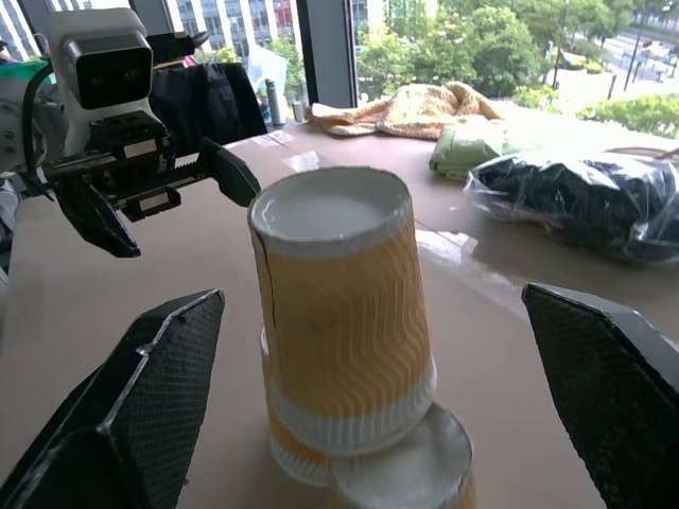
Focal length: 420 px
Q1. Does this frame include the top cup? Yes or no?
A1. Yes.

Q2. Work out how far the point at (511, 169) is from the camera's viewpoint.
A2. Looks like 39 cm.

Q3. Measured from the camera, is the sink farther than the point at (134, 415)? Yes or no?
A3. This photo doesn't show any sink.

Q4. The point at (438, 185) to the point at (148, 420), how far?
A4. About 48 cm apart.

